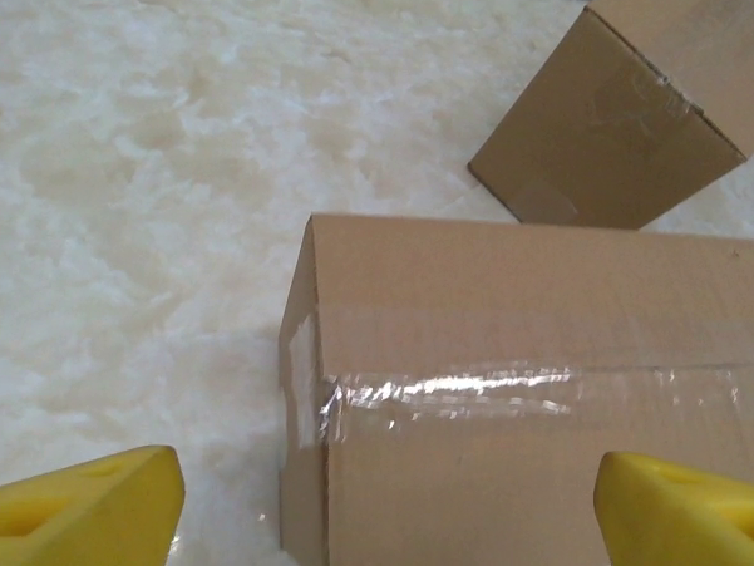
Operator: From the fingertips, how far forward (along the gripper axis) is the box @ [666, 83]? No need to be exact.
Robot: 243 mm
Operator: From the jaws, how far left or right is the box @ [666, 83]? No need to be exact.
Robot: 162 mm right
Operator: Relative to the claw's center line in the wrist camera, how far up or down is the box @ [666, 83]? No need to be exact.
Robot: 57 mm up
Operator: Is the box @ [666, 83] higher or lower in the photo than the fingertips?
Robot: higher
